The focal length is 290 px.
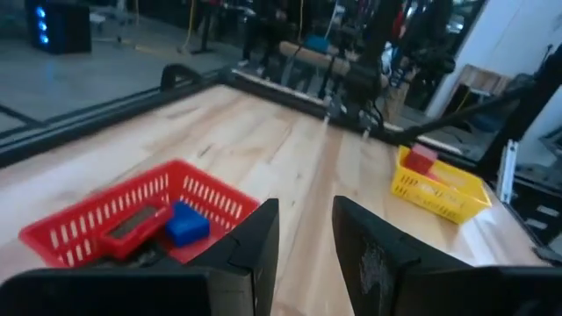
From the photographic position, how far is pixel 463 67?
402.1cm

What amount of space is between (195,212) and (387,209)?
12.23 inches

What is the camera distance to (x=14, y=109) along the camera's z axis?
1.81 m

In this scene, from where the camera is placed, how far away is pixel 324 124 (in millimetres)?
729

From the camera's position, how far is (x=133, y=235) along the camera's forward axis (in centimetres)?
24.0

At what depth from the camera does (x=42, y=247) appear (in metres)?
0.19

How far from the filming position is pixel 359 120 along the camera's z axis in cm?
74.6

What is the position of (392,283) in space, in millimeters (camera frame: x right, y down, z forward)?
(24, 27, 61)

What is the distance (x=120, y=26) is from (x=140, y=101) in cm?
455.2

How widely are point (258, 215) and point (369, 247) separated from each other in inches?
1.31

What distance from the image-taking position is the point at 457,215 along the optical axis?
1.548ft

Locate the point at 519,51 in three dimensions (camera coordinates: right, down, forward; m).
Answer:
(3.168, -1.468, 3.765)

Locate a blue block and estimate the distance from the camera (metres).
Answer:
[187, 222], 0.273 metres

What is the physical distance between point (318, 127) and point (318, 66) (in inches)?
59.96

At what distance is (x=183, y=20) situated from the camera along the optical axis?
175.13 inches

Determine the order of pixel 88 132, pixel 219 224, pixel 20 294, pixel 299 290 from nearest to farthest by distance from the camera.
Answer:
pixel 20 294
pixel 299 290
pixel 219 224
pixel 88 132

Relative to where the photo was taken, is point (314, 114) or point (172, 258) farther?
point (314, 114)

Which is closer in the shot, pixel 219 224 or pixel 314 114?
pixel 219 224
